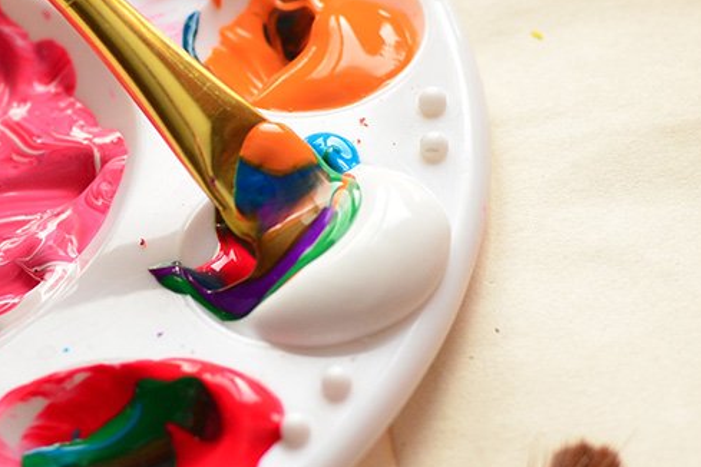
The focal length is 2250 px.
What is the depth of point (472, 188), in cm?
27.8
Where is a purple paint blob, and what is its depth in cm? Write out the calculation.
Location: (251, 285)
Opposite edges: (171, 288), (331, 221)
Apparent span = √((331 − 171)² + (288 − 221)²) = 173 px
Actual span ≈ 2.1 cm
Depth = focal length × actual span ÷ apparent span = 2250 × 2.1 ÷ 173 = 27.3 cm
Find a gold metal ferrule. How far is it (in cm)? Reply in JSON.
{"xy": [158, 79], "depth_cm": 27.7}
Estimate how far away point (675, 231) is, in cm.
27.9
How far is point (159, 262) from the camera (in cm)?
27.8
